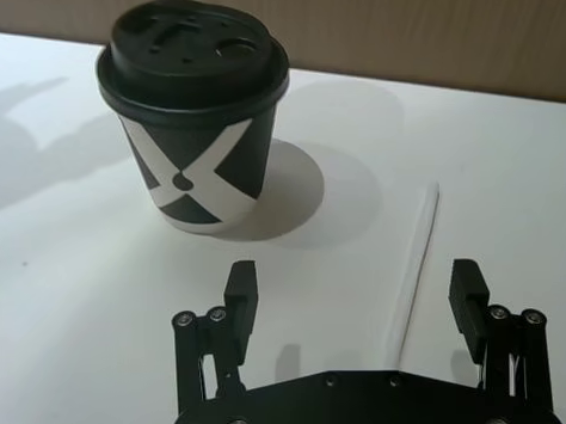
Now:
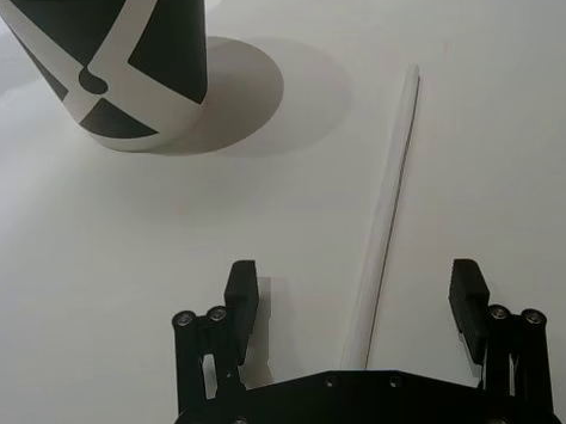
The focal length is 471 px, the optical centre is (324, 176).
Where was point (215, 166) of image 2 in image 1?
[263, 253]
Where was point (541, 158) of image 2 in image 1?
[538, 272]
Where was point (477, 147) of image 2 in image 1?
[483, 257]
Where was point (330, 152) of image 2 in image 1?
[359, 250]
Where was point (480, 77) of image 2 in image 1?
[491, 193]
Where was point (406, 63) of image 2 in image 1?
[428, 176]
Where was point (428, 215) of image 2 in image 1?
[437, 314]
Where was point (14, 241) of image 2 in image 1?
[99, 301]
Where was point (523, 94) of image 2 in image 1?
[527, 213]
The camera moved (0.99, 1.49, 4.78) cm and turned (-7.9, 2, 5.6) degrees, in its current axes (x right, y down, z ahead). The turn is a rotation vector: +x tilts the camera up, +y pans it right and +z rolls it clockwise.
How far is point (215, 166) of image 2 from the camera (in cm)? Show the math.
Same point in image 1: (263, 253)
Lens distortion: small
With the camera's turn undone = (263, 253) rotated by (7.9, -2, -5.6) degrees = (252, 194)
Parallax in x = 252 - 215 = 37 px
Pixels from centre = 252 - 324 = -72 px
Depth = (focal length * move right - pixels from centre * move ahead) / parallax = (471 * 0.99 - (-72) * 4.78) / 37 = (466.29 - (-344.16)) / 37 = 810.45 / 37 = 21.9 cm
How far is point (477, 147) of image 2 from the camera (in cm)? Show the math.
Same point in image 1: (483, 257)
Lens distortion: small
With the camera's turn undone = (483, 257) rotated by (7.9, -2, -5.6) degrees = (467, 176)
Parallax in y = 176 - 147 = 29 px
Pixels from centre = 176 - 176 = 0 px
Depth = (focal length * move down - pixels from centre * move ahead) / parallax = (471 * 1.49 - 0 * 4.78) / 29 = (701.79 - 0) / 29 = 701.79 / 29 = 24.2 cm
